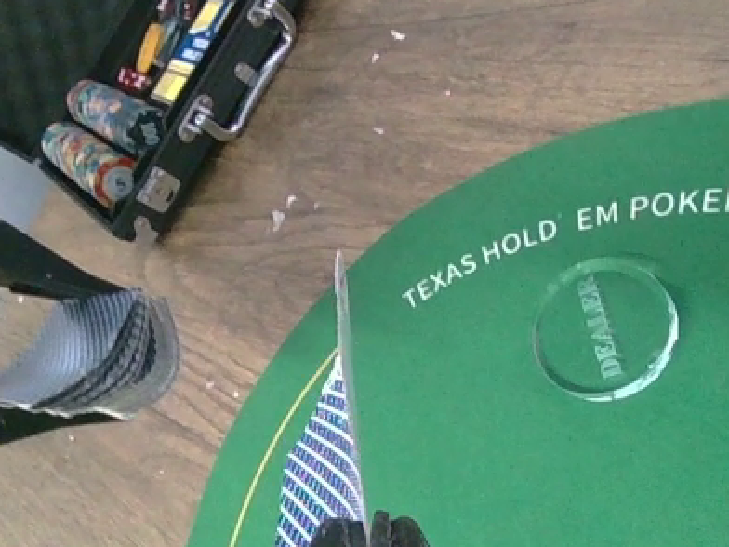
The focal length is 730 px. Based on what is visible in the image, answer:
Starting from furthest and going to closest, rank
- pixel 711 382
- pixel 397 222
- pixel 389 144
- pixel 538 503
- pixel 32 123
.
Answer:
pixel 32 123, pixel 389 144, pixel 397 222, pixel 538 503, pixel 711 382

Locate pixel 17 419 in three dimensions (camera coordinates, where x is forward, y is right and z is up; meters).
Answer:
(0.282, -0.137, -0.058)

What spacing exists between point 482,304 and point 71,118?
0.476 m

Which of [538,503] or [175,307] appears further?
[175,307]

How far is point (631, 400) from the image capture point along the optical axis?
288 millimetres

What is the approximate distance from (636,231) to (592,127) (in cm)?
6.2

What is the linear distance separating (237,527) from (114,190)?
27.9cm

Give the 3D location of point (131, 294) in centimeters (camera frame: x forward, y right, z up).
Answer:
(29.5, -9.5, -0.9)

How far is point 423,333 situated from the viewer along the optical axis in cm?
36.3

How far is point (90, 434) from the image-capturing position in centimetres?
50.9

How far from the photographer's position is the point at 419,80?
1.444 ft

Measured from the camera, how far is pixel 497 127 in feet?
1.272

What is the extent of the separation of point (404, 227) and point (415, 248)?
17 millimetres

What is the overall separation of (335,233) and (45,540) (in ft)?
0.984

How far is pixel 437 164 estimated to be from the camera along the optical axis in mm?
404

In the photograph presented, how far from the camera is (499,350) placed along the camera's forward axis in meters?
0.333

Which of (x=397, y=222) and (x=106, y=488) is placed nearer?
(x=397, y=222)

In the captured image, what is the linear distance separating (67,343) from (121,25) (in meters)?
0.449

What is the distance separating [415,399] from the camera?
1.149ft

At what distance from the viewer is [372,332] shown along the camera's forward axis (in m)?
0.383

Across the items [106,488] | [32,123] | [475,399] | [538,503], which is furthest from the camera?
[32,123]

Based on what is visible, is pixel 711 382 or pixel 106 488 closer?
pixel 711 382

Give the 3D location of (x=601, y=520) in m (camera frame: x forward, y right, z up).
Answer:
(0.277, 0.092, -0.095)
